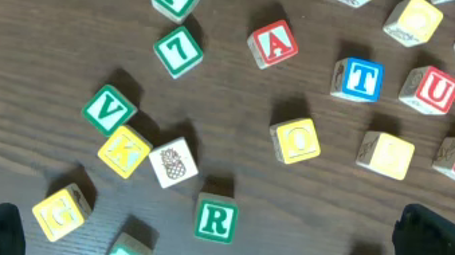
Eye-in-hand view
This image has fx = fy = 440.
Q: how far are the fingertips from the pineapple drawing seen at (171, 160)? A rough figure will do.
Approx. 246 mm.
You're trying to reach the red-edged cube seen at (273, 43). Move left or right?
Right.
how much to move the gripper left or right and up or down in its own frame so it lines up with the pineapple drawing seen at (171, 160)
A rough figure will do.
Left: 26 mm and down: 135 mm.
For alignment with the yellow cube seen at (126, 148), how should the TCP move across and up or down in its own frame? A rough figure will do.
Left: 60 mm and down: 126 mm.
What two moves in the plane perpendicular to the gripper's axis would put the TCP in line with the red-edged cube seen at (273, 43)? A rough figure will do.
Right: 54 mm and down: 59 mm.
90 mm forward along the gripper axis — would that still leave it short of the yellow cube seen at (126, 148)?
Yes.
